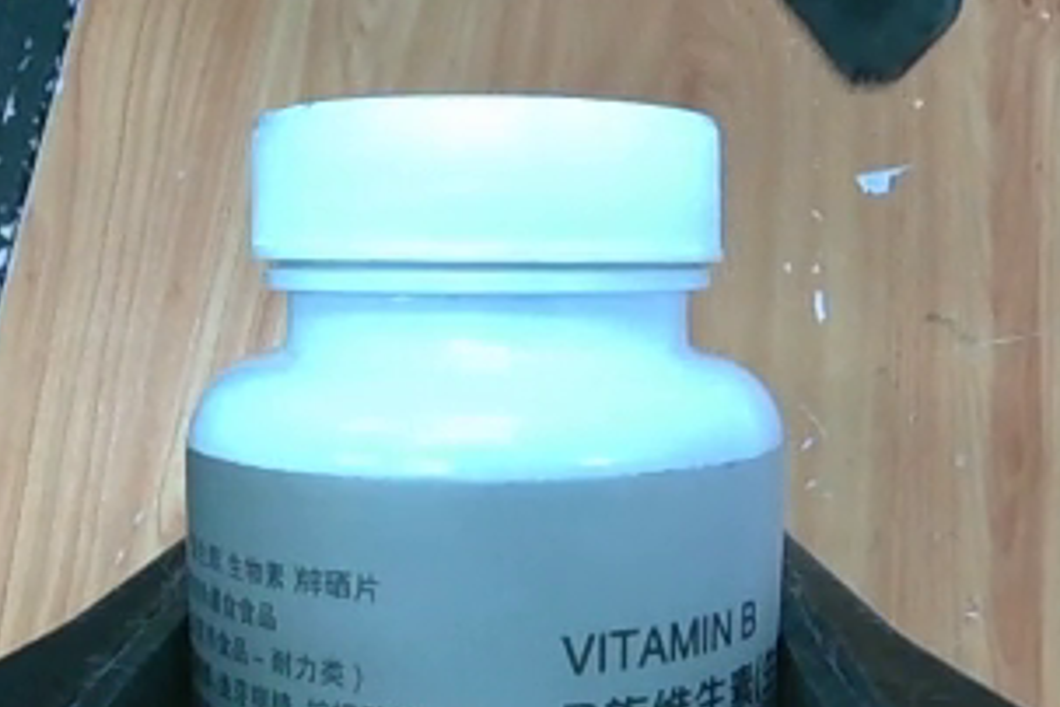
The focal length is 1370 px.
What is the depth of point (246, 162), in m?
0.364
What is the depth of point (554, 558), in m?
0.093
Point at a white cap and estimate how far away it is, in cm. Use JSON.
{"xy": [369, 180], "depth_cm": 9.7}
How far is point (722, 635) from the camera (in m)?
0.101
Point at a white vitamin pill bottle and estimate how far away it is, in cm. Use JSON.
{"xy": [484, 512], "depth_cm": 9.2}
